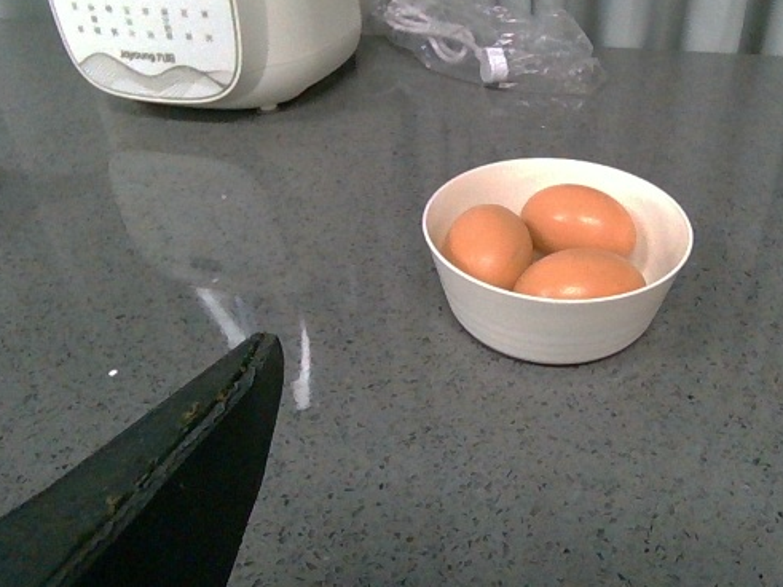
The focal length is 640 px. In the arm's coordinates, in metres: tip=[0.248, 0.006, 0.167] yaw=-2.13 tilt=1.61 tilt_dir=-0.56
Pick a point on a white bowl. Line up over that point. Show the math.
White bowl: pixel (557, 323)
Going straight down, the gripper lands: below the image
Error right in the image: about 0.020 m
Error up in the image: about 0.119 m
Image right, in the arm's axes = (cos(yaw), sin(yaw)) = (cos(-2.13), sin(-2.13)) = (-0.531, -0.848)
Image up, in the arm's axes = (-sin(yaw), cos(yaw)) = (0.848, -0.531)
Move = error right * image right + error up * image up = 0.020 * (-0.531, -0.848) + 0.119 * (0.848, -0.531) = (0.090, -0.080) m
New position = tip + move = (0.248, 0.006) + (0.090, -0.080) = (0.338, -0.074) m
Distance to move = sqrt(0.090^2 + (-0.080)^2) = 0.120 m
Already lined up (within 0.02 m)? 0.120 >= 0.02, so no
